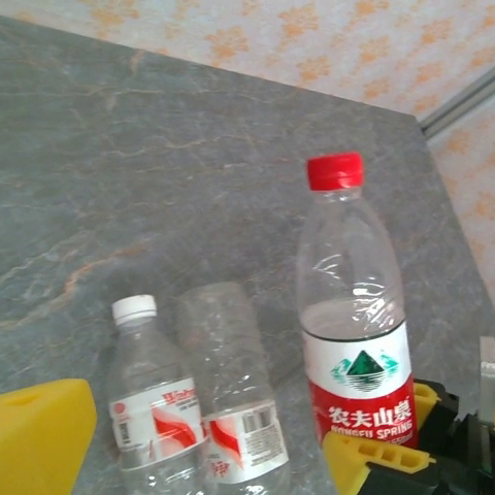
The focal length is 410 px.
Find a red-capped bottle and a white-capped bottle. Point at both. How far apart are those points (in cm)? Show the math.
Red-capped bottle: pixel (350, 296), depth: about 23.4 cm
White-capped bottle: pixel (153, 399), depth: about 28.0 cm
Gap across the image: about 15.1 cm
Depth gap = 28.0 - 23.4 = 4.6 cm
Straight-line distance = sqrt(gap across the image^2 + depth gap^2) = sqrt(15.1^2 + 4.6^2) = 15.8 cm
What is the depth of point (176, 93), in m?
0.479
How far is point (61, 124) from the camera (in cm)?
38.3
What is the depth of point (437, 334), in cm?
58.8
